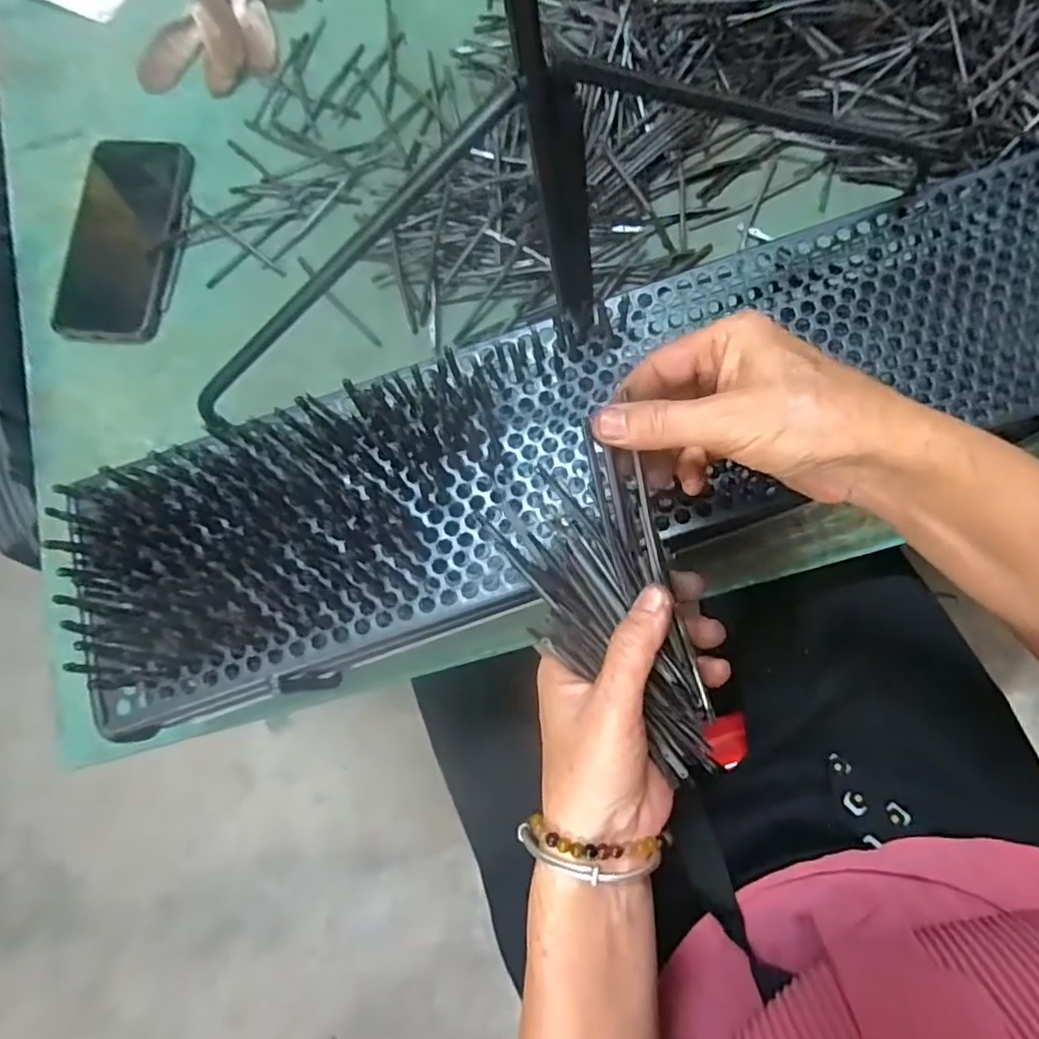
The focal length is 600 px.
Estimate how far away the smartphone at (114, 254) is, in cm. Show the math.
Edge pixels: (152, 141), (103, 342)
Physical size across the line of sight ≈ 15.5 cm
Apparent size = sqrt((152 - 103)^2 + (342 - 141)^2) = 207 px
Distance from the camera = focal length * physical size / apparent size = 600 * 15.5 / 207 = 44.9 cm
